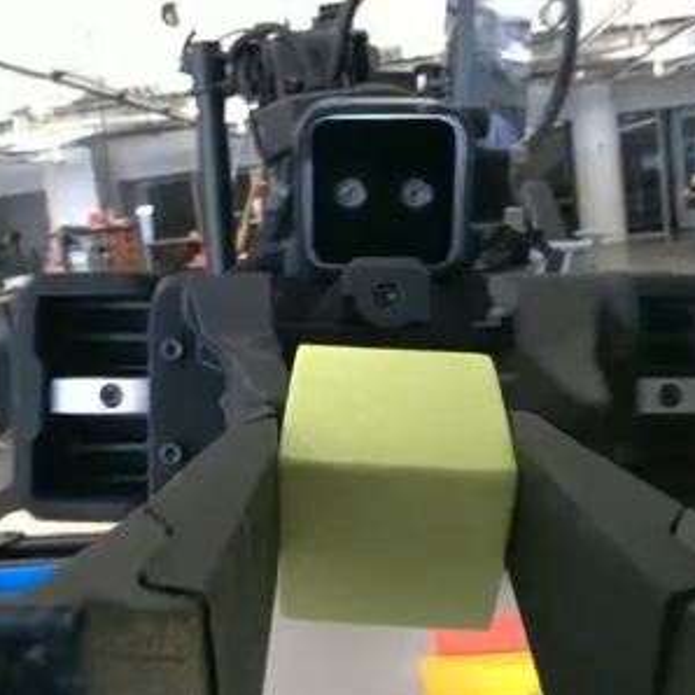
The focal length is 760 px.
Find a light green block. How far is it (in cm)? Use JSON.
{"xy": [395, 458], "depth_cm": 9.3}
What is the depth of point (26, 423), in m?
0.186
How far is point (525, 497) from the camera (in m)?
0.090
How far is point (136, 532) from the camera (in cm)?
6.9
